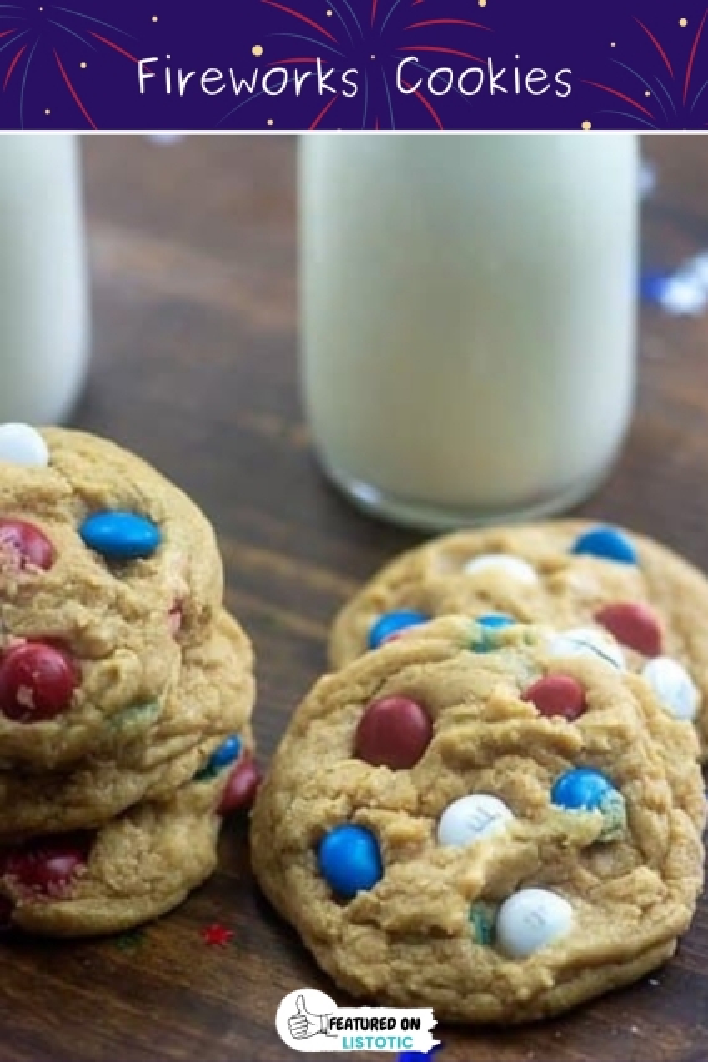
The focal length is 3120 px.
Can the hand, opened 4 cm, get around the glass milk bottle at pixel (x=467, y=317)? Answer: No
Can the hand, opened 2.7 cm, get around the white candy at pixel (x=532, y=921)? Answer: Yes
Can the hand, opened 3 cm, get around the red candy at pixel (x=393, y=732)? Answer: Yes
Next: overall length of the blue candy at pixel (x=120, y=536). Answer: Approx. 1.3 cm
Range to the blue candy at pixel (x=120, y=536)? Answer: Approx. 49.7 cm
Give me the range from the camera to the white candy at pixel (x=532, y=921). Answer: Approx. 48.8 cm
